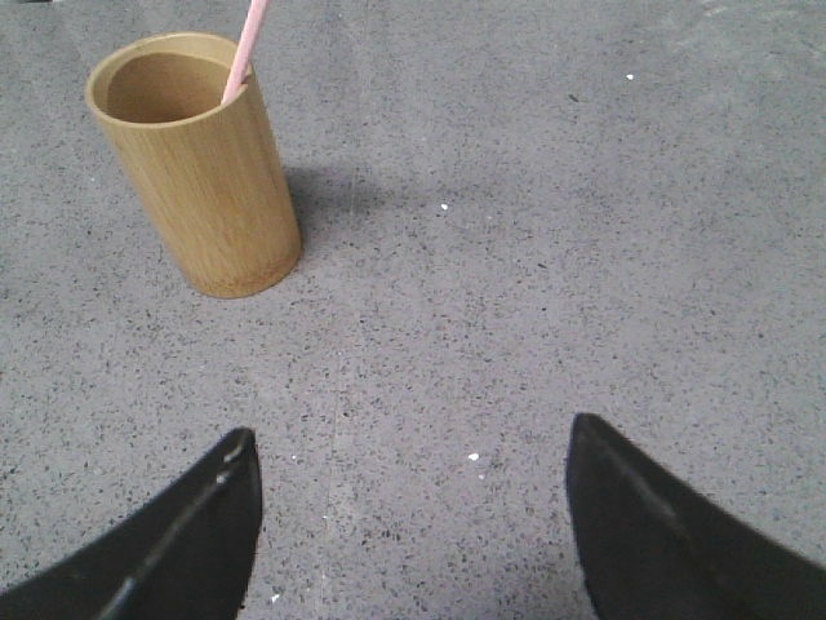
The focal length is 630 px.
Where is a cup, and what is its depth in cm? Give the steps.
Position in the image: (199, 158)
Edge pixels: (140, 197), (270, 126)
Apparent span = sqrt((270 - 140)^2 + (197 - 126)^2) = 148 px
True span ≈ 7.6 cm
Distance = focal length * true span / apparent span = 630 * 7.6 / 148 = 32.4 cm
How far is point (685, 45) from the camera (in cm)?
53.4
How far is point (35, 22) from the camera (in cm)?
61.0
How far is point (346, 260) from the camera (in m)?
0.405
